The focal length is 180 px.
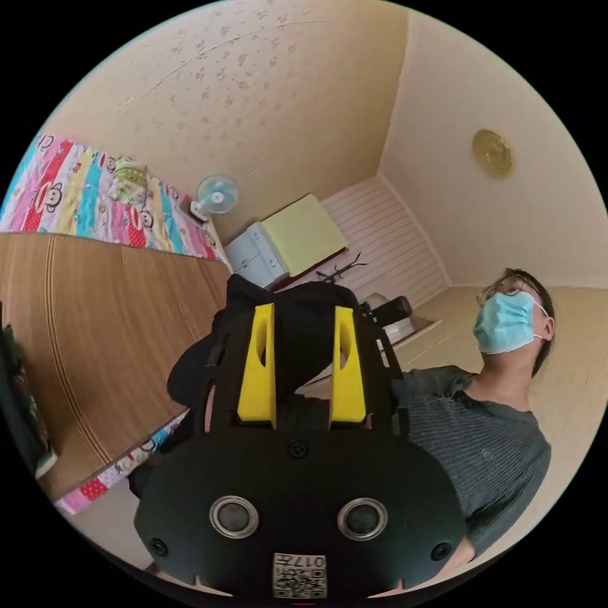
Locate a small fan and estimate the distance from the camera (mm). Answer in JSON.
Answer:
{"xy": [216, 195], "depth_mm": 1065}

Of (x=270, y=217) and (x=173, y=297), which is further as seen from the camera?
(x=270, y=217)

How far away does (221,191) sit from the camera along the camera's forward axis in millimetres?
1055

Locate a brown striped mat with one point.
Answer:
(95, 316)

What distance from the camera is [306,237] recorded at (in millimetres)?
2276

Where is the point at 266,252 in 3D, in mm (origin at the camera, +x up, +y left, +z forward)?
(774, 543, 2265)

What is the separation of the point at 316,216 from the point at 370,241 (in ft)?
2.81

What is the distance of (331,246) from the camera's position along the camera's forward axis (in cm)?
226.4

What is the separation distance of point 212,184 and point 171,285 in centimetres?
88.7

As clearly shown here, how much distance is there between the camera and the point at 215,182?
1023 mm

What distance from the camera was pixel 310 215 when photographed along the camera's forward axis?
2.24 metres

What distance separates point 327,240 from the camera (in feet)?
7.42

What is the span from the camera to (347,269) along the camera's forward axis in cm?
244.7

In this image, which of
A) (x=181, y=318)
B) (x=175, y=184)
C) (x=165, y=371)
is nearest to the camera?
(x=165, y=371)

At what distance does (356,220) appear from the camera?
239.0 centimetres

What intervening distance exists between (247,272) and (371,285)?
1.74 meters

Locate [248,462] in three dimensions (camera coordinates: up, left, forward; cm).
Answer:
(-4.6, 1.8, 4.1)

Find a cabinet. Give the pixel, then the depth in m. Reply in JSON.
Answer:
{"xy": [285, 244], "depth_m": 2.306}

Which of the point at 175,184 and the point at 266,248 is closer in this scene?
the point at 175,184
